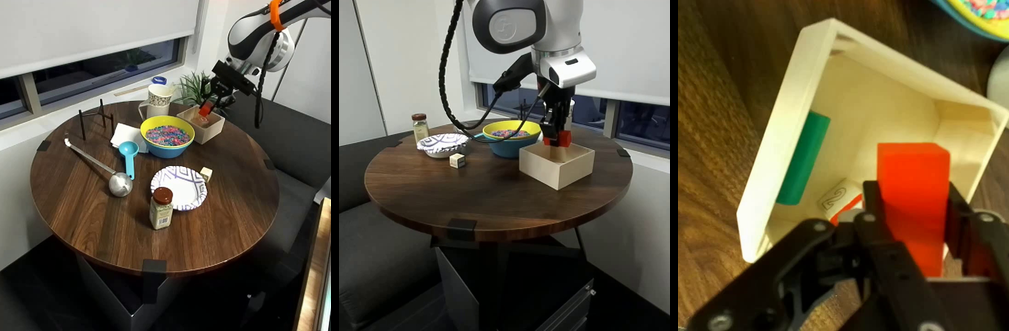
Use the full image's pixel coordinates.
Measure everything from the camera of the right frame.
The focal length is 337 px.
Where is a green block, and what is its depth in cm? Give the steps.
Location: (804, 159)
Endpoints: (786, 205), (820, 115)
Span in pixels = √((820 - 786)² + (205 - 115)²) = 96 px
Physical span ≈ 6.3 cm
Depth = focal length × physical span / span in pixels = 337 × 6.3 / 96 = 22.1 cm
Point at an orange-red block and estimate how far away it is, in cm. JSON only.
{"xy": [914, 175], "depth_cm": 14.7}
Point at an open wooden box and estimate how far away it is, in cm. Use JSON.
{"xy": [778, 130], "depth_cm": 19.6}
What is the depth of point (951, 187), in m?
0.158
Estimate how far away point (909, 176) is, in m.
0.147
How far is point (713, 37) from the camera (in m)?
0.200
